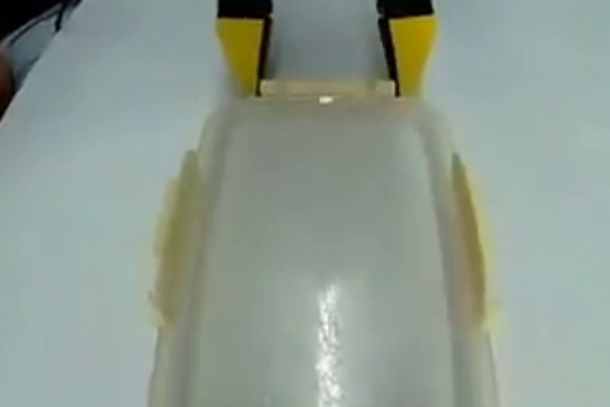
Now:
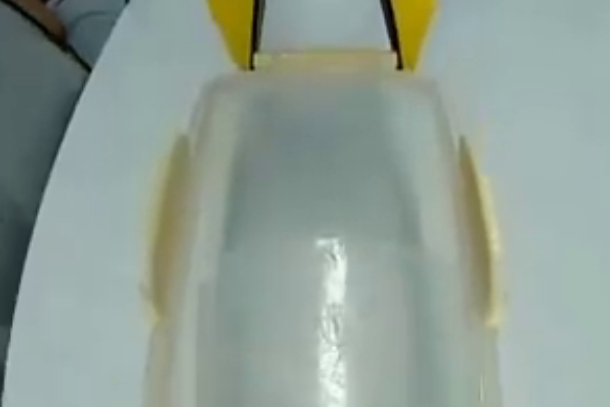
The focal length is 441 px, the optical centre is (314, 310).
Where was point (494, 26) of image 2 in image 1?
[584, 91]
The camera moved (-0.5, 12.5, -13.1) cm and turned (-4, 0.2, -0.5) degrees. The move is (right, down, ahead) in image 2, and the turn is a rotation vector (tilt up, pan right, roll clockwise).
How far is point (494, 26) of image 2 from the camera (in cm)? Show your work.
Same point in image 1: (584, 91)
Lens distortion: too large to triangulate
Estimated depth ≈ 33.2 cm
